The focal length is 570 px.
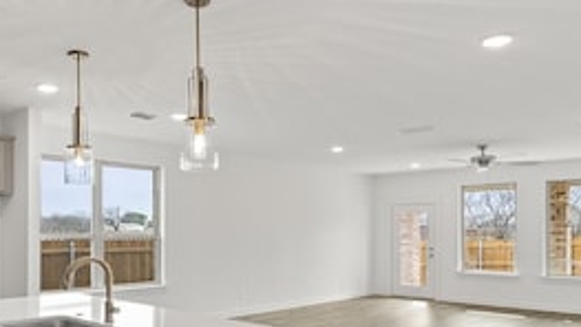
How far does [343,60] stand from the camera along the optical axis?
160 inches

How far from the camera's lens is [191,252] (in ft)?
25.2

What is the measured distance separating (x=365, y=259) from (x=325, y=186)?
1.96m

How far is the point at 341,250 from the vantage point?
10772 mm

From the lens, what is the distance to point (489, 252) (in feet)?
34.2

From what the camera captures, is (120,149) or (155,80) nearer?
(155,80)

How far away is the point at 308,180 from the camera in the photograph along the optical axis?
10091 millimetres

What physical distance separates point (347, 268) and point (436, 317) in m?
2.36

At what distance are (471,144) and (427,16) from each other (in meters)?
4.83

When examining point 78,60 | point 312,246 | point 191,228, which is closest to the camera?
point 78,60

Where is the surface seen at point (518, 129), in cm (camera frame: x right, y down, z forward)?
(243, -31, 683)

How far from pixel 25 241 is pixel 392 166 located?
6.76m

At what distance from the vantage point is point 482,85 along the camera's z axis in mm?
4885

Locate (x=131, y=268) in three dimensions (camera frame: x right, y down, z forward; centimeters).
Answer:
(-206, 135, 694)

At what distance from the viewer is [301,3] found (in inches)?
120

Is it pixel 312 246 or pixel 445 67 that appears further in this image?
pixel 312 246

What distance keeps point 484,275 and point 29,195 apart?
7.95 m

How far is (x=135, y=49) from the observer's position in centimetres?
362

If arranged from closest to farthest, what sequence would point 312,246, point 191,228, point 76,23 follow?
point 76,23 → point 191,228 → point 312,246

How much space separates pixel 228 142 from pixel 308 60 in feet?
11.5

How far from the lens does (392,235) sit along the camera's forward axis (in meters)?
11.5

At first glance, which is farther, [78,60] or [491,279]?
[491,279]

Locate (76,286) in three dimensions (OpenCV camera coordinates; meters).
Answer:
(-2.60, 1.48, 6.39)
